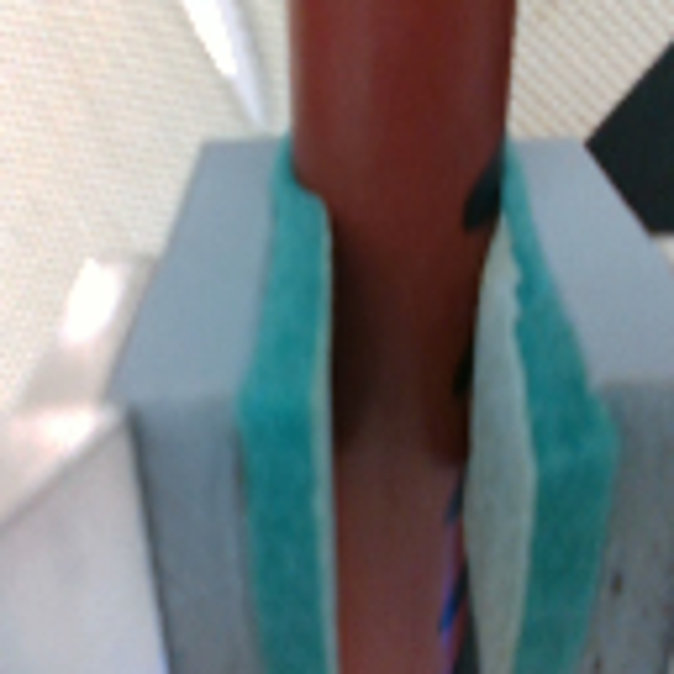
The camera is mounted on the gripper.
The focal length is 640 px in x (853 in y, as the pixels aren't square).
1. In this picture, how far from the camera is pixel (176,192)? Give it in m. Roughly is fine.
Approx. 0.17 m
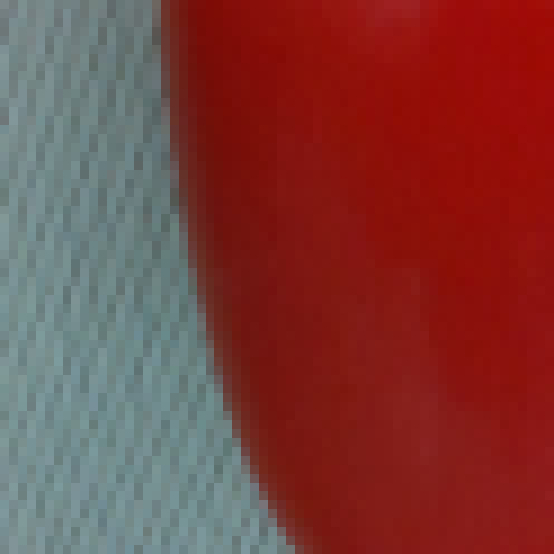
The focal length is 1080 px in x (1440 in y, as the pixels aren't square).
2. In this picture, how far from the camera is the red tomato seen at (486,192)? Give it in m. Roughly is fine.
Approx. 0.09 m
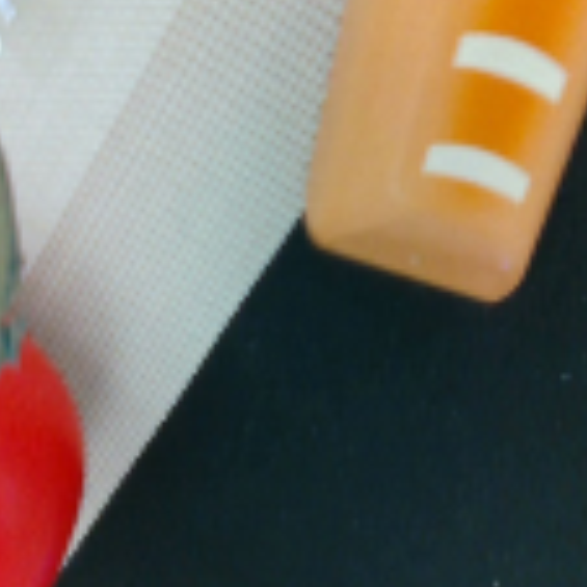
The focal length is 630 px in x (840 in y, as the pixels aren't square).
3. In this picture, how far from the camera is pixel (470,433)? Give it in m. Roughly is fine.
Approx. 0.18 m
